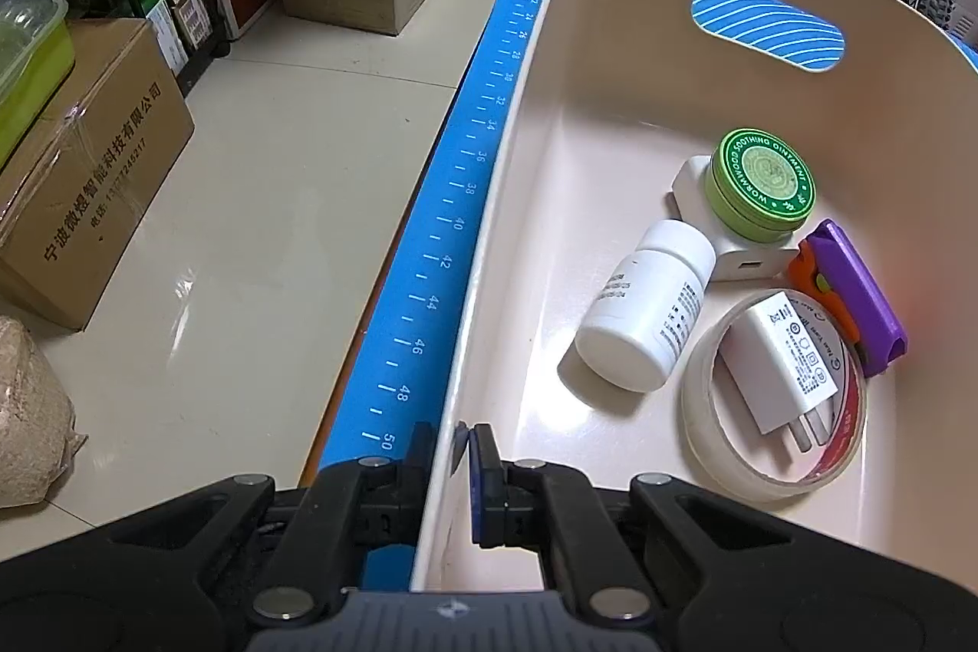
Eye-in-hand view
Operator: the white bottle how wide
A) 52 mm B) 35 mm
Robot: B) 35 mm
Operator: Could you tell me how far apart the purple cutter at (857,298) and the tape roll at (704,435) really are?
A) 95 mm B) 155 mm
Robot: A) 95 mm
